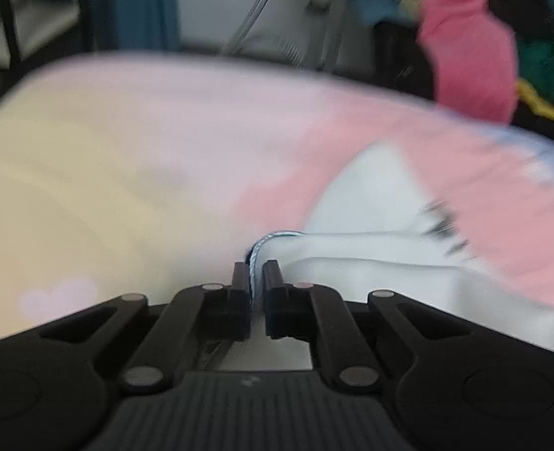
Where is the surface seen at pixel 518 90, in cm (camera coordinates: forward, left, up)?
(80.7, -66.2, 34.2)

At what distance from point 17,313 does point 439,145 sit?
0.35 meters

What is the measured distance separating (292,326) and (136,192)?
182mm

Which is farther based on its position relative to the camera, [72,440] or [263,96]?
[263,96]

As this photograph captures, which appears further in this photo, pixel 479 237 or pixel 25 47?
pixel 25 47

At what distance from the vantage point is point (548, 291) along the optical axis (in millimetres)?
239

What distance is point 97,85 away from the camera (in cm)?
30.0

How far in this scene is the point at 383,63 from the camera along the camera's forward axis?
931 mm

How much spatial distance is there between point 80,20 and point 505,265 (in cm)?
148.3

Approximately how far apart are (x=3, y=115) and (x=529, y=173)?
51.0 centimetres

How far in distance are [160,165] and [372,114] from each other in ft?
0.60

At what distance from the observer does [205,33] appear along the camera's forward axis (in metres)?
1.55

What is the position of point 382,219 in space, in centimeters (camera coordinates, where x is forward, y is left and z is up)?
(25.1, -7.3, 0.3)

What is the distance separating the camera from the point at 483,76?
79.0 centimetres

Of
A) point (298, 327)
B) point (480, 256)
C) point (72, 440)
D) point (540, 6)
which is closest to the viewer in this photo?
point (72, 440)

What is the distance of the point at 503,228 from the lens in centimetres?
26.7

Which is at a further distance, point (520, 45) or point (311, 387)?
point (520, 45)

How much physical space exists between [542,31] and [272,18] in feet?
3.53

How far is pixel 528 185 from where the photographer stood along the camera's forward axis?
0.959 feet

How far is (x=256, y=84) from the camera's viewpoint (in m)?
0.31

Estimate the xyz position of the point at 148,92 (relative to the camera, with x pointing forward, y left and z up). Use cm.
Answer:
(29.7, 11.1, 11.4)

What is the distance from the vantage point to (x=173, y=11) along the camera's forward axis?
146.8 centimetres

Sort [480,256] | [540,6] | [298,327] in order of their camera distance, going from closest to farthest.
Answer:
[298,327] → [480,256] → [540,6]
